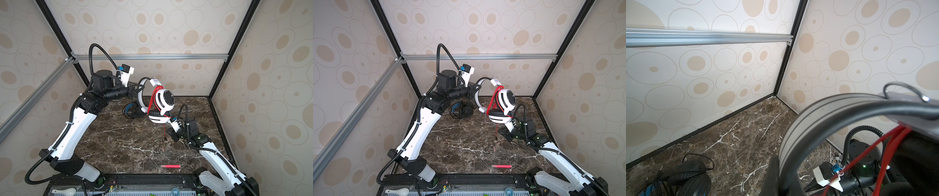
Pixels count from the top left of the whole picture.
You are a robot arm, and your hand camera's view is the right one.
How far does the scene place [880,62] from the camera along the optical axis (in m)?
0.500

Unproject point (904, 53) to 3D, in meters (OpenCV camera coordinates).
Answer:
(0.504, -0.170, 0.446)

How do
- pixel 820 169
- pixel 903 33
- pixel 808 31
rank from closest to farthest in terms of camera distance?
pixel 820 169
pixel 903 33
pixel 808 31

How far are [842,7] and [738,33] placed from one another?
501mm

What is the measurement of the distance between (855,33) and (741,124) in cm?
74.2

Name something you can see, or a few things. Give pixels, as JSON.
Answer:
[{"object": "headband", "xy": [795, 135]}]

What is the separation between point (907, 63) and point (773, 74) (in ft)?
2.278

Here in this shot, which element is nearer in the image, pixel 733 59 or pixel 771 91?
pixel 733 59

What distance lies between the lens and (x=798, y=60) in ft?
2.483

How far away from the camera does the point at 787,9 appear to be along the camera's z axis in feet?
1.877

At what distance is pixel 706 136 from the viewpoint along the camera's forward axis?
0.542 meters

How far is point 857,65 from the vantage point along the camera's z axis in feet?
1.831

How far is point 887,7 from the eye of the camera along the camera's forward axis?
43.7 cm

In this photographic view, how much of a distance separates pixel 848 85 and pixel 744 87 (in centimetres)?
60.6

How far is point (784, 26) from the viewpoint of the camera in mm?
629

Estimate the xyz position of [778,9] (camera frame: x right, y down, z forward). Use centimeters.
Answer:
(-1.0, -40.7, 53.8)

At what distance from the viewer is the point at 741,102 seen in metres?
0.736

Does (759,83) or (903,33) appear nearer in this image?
(903,33)
